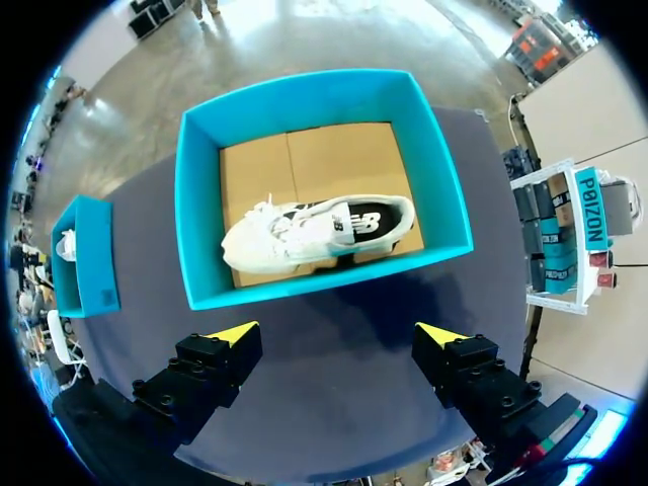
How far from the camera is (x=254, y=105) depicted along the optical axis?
26.6 cm

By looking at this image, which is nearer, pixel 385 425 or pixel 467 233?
pixel 467 233

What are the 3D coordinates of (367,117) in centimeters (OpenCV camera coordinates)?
(5.6, -25.6, 35.7)

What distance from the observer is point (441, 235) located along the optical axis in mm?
305

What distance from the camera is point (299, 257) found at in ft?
0.904

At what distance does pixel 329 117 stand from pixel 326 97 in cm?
5.8

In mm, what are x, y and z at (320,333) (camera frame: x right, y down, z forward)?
(-32, 152, 362)

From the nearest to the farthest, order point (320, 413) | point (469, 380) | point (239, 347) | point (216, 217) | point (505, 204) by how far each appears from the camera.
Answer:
1. point (469, 380)
2. point (239, 347)
3. point (216, 217)
4. point (320, 413)
5. point (505, 204)

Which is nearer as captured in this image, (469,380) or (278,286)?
(469,380)

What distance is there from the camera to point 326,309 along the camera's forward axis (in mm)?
364

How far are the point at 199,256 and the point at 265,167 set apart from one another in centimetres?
20.1

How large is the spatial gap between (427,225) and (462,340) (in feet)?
0.962

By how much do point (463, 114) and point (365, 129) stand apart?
296mm

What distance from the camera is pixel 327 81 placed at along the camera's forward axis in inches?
9.87

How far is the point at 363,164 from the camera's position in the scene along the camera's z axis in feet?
1.221

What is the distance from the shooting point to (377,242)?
27.7 centimetres

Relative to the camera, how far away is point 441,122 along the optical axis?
0.396 metres

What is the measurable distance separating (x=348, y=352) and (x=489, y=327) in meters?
0.338

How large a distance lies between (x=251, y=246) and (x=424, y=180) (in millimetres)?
288

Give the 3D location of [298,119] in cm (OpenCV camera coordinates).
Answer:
(-7.3, -23.5, 33.3)

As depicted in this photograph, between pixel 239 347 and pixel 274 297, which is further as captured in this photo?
pixel 274 297

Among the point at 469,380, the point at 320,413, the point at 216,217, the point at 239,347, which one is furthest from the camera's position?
the point at 320,413

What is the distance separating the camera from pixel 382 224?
1.046ft
